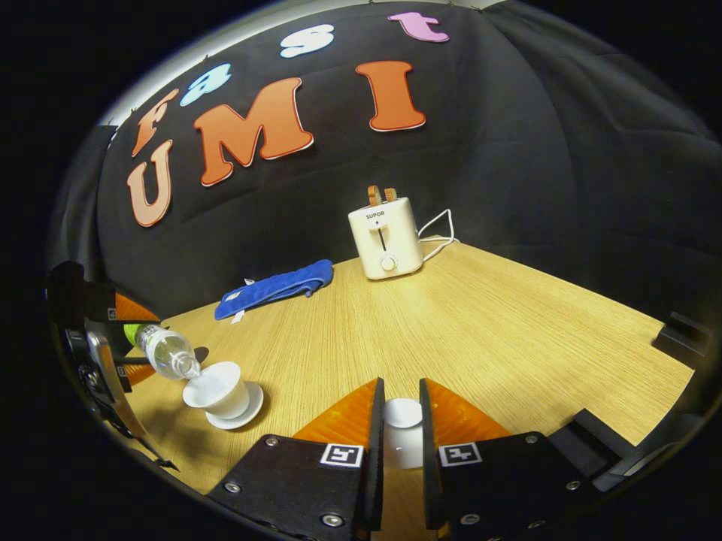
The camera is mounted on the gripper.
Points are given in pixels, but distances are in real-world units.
The distance separating the spot at pixel column 478, row 108 and the spot at pixel column 553, row 195 is roughly 16 inches.
Weighing the spot at pixel column 553, row 195 against the spot at pixel column 444, row 154 for camera distance, the nearer is the spot at pixel column 553, row 195.
The distance from the camera to the spot at pixel column 268, row 311 is 22 inches.
From the spot at pixel column 444, row 154 to the spot at pixel column 268, row 311 it is 29 inches.
The real-world distance between the spot at pixel column 224, row 346 and the spot at pixel column 393, row 222 is approximately 18 inches.
The z-distance from the camera to the spot at pixel column 281, row 303 is 24 inches.
